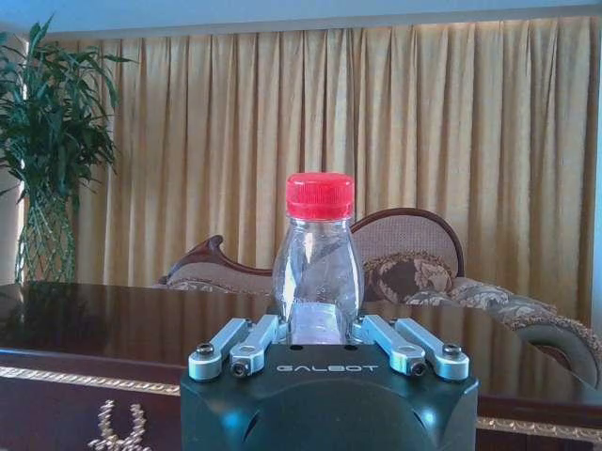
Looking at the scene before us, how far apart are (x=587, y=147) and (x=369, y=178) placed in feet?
4.591

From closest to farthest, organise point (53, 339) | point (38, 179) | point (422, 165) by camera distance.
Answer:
point (53, 339) < point (38, 179) < point (422, 165)

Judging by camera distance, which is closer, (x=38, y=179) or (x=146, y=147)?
(x=38, y=179)

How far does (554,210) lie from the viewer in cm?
244.1

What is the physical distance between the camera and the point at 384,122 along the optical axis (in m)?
2.603

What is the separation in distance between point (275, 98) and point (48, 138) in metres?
1.449

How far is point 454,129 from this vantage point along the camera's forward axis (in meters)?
2.509

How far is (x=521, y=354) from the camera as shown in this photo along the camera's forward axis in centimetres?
54.1

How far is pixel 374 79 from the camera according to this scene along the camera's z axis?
2.574 meters

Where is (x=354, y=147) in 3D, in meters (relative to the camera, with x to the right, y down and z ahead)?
(0.403, -0.569, 2.603)

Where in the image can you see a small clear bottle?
(319, 258)

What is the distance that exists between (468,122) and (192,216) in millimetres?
2066

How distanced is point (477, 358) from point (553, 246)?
239.3 centimetres

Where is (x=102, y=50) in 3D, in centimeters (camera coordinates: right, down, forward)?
(-151.3, -138.4, 284.6)

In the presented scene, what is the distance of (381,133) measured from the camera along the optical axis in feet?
8.509

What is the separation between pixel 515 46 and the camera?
8.054 feet

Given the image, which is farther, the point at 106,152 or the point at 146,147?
the point at 146,147

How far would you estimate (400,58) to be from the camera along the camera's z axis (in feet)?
8.425
